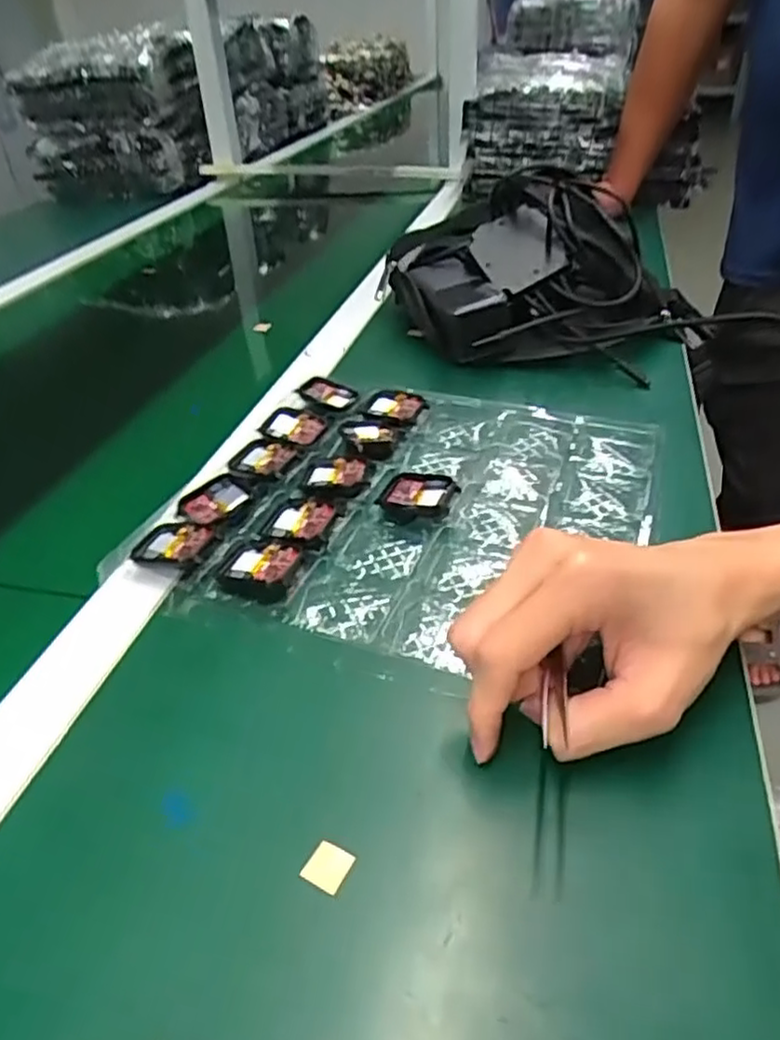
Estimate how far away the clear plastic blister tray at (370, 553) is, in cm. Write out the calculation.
Edges: (174, 605), (657, 430)
True span ≈ 32.1 cm
Apparent span = √((657 - 174)² + (605 - 430)²) = 514 px
Focal length ≈ 700 px
Depth = focal length · true span / apparent span = 700 · 32.1 / 514 = 43.7 cm
